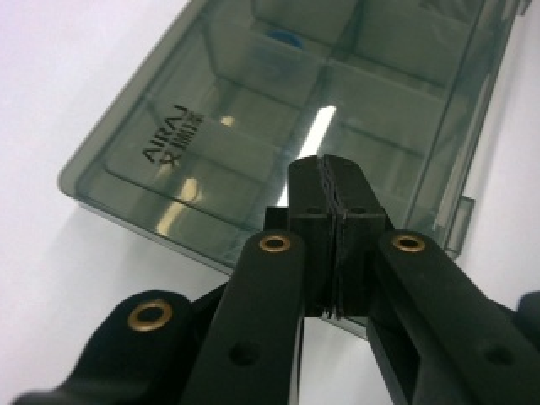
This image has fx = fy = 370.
How far into the scene is the spot at pixel (54, 178), counting from the camera? Round it.
Answer:
0.19 m
In this picture, how far from the camera is the spot at pixel (269, 68)? Round it.
Answer:
0.18 m
camera to the spot at pixel (172, 174) distance pls
Round it.
Answer:
0.14 m
Which is nearer to us in this shot, the spot at pixel (12, 70) or the spot at pixel (404, 194)?
Answer:
The spot at pixel (404, 194)
What's the range from the camera to the spot at pixel (41, 156)? Round it.
Answer:
0.19 m
Compute the depth of the spot at pixel (414, 53) in camera coordinates. Round it.
Answer:
0.19 m
